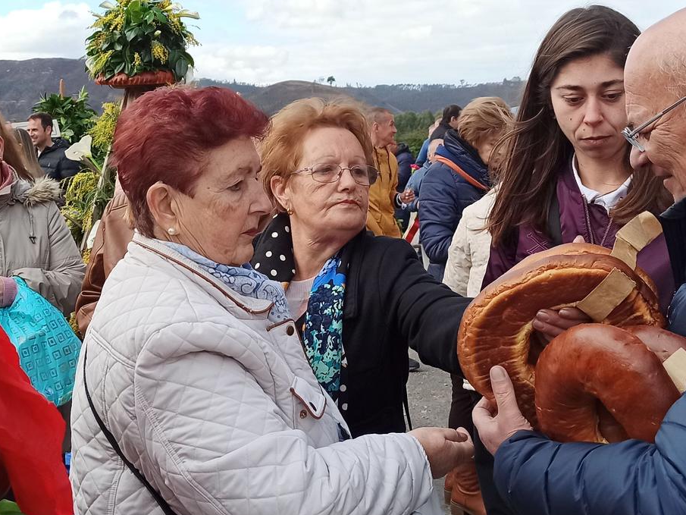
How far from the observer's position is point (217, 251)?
1950 mm

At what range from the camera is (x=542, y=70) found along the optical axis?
277 cm

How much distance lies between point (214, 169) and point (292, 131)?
2.76ft

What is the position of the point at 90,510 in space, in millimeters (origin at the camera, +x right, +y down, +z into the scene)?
(-489, 486, 1814)

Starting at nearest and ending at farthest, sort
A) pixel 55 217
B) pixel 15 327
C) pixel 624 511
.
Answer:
pixel 624 511 < pixel 15 327 < pixel 55 217

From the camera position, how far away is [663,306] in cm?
232

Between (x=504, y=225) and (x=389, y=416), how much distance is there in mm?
679

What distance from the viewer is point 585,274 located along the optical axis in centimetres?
174

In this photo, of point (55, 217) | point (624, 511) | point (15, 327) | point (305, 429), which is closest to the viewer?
point (624, 511)

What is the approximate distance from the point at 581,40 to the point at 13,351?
2007mm

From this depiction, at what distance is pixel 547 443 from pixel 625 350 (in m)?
0.25

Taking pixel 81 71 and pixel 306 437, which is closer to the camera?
pixel 306 437

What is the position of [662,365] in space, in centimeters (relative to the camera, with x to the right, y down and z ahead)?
(54, 18, 163)

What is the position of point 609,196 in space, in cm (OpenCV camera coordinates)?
(74, -17, 266)

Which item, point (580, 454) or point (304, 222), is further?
point (304, 222)

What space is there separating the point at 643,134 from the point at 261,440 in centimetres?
89

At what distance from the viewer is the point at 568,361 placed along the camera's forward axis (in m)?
1.66

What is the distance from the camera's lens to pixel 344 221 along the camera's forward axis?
2672mm

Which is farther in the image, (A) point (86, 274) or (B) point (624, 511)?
(A) point (86, 274)

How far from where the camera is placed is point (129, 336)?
1.65 metres

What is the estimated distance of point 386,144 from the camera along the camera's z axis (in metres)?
8.20

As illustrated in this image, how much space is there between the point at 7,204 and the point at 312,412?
9.47 feet

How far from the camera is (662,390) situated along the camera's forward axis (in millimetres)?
1610
